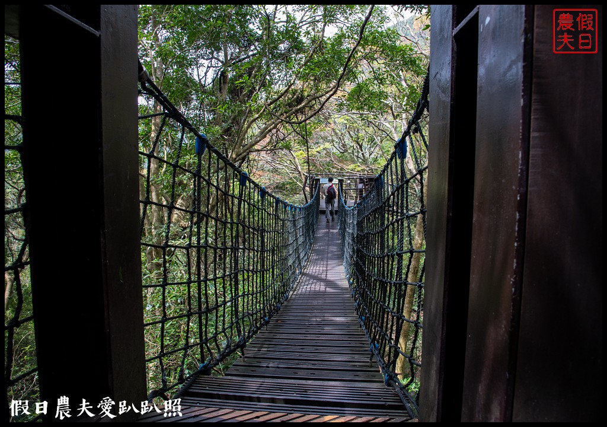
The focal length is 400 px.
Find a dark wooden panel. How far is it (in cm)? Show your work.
Location: (497, 211)
Edges: (487, 418), (505, 5)
Span in pixels = sqrt((505 - 487)^2 + (418 - 5)^2) = 413 px
Actual span: about 144.1 cm
Depth = focal length * actual span / span in pixels = 400 * 144.1 / 413 = 139.6 cm
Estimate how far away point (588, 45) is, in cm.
127.6
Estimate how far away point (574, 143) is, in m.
1.283
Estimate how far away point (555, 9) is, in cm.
130.2
